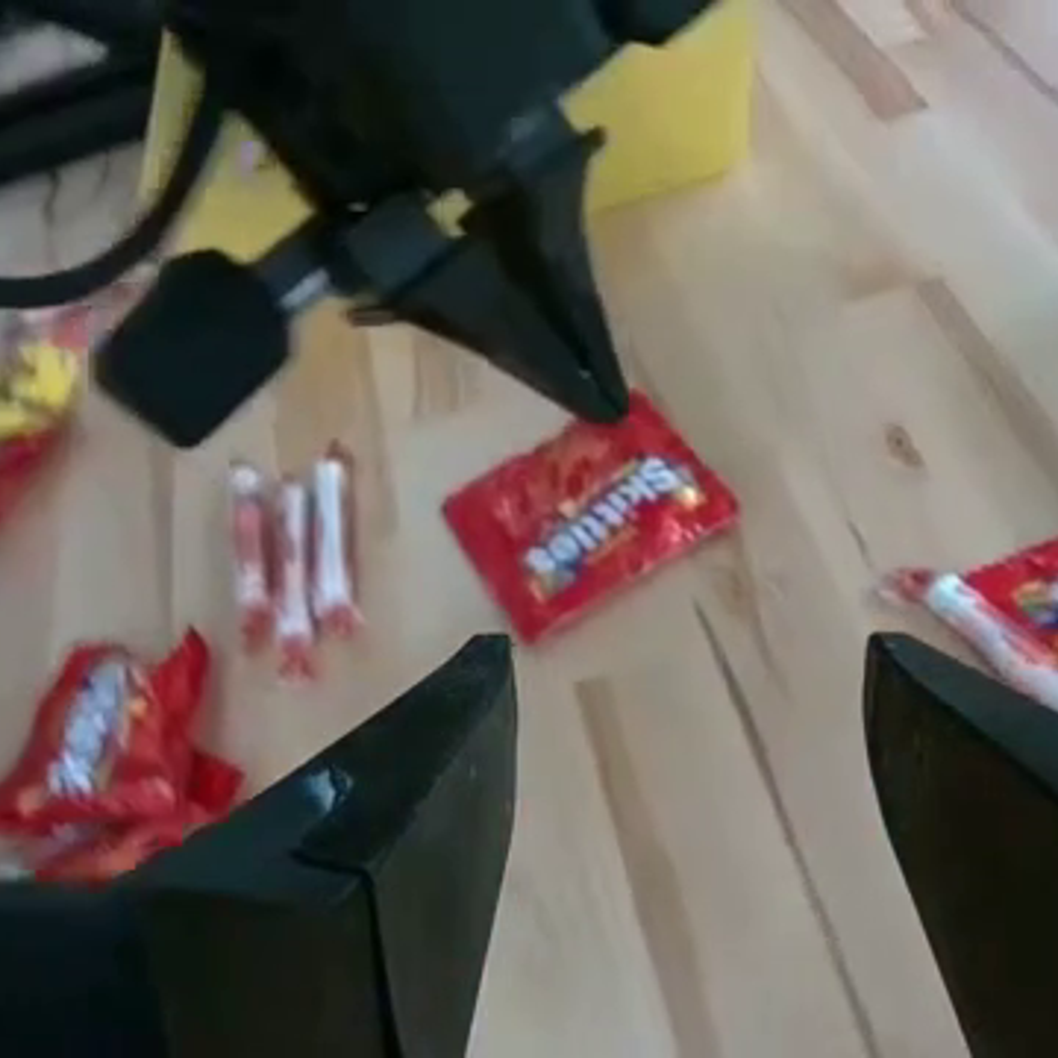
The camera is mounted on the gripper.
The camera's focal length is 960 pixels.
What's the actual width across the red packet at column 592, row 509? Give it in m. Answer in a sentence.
My estimate is 0.082 m.
